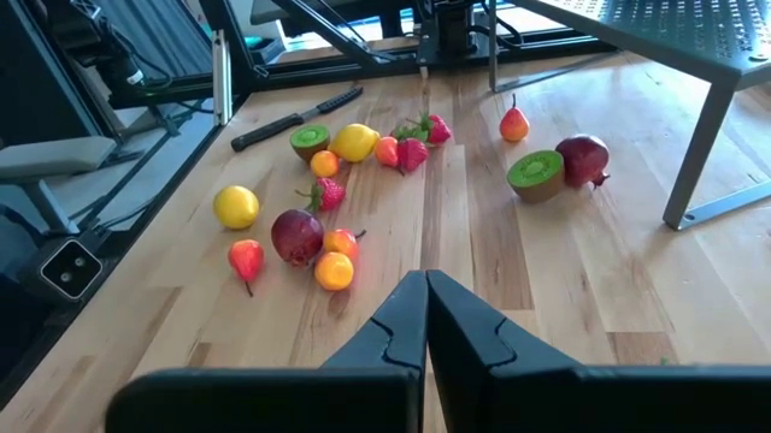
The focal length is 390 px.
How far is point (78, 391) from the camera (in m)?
0.29
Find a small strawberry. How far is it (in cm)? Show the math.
Location: (328, 191)
Edge pixels: (311, 202), (341, 185)
Apparent span = sqrt((341 - 311)^2 + (202 - 185)^2) = 34 px
Actual span ≈ 3.6 cm
Depth = focal length * actual span / apparent span = 390 * 3.6 / 34 = 41.3 cm
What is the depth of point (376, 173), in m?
0.44
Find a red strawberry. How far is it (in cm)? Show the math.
Location: (411, 148)
Edge pixels: (411, 137), (414, 168)
Apparent span = sqrt((414 - 411)^2 + (168 - 137)^2) = 31 px
Actual span ≈ 3.4 cm
Depth = focal length * actual span / apparent span = 390 * 3.4 / 31 = 42.8 cm
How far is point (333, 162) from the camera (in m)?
0.44
